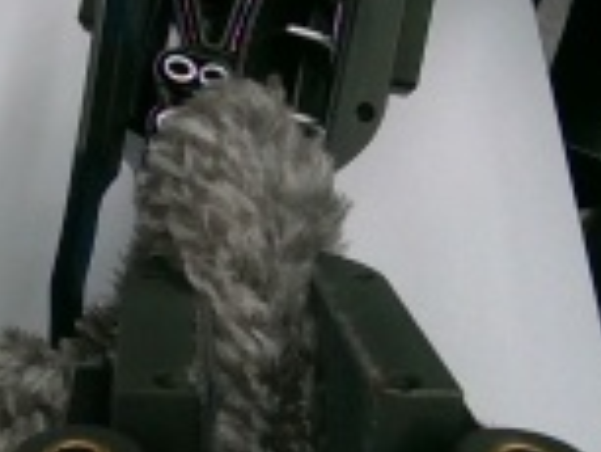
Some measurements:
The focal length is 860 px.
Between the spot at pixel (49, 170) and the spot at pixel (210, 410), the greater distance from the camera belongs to the spot at pixel (49, 170).
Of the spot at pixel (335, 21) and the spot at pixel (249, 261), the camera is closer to the spot at pixel (249, 261).
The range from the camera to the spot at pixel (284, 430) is 10 cm.
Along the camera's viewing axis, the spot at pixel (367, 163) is 29 cm out.
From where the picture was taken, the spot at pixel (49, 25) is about 30 cm away.
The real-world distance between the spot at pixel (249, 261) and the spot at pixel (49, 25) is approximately 23 cm.
